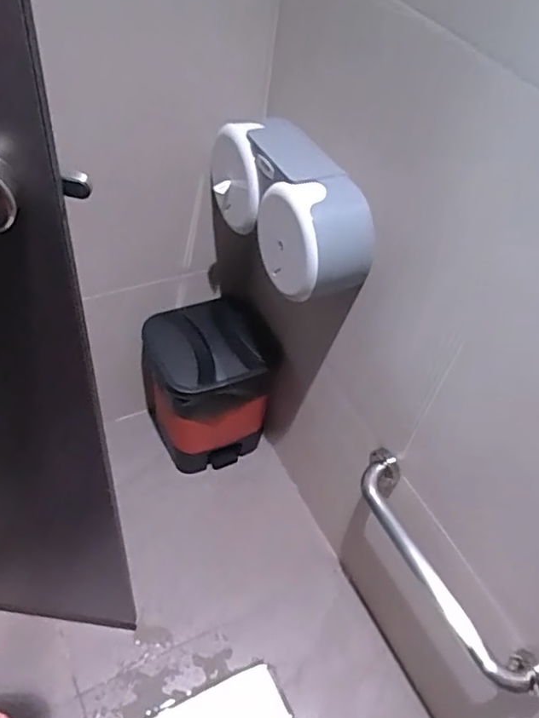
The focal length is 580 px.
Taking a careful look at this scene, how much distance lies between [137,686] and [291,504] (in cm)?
49.3

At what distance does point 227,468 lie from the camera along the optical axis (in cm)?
140.9

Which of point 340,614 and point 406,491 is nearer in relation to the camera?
point 406,491

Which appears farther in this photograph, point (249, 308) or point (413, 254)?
point (249, 308)

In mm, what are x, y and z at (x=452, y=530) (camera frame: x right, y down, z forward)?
(281, 263, 879)

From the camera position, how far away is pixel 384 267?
992mm

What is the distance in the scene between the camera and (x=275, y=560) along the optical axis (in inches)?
49.38

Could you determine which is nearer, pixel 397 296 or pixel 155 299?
pixel 397 296

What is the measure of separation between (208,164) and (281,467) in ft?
2.431

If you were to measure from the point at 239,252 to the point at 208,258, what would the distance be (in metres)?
0.073

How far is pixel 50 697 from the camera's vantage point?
1.053 meters

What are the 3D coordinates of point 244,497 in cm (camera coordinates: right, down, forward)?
(-6.0, 33.2, 136.7)

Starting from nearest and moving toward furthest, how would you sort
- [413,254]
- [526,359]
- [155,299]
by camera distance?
[526,359] < [413,254] < [155,299]

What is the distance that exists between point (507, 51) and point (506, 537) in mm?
630

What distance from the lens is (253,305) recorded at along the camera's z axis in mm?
1309

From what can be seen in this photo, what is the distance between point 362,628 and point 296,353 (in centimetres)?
58.6

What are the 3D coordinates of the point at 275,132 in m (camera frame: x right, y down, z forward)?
(0.011, -0.399, 1.032)

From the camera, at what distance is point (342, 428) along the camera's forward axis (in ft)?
4.086

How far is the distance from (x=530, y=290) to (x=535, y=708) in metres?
0.612

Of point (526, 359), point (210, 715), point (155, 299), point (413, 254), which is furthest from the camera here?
point (155, 299)

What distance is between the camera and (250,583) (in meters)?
1.220

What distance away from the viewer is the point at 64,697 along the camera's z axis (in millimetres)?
1056

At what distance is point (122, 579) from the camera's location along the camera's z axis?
100.1 cm
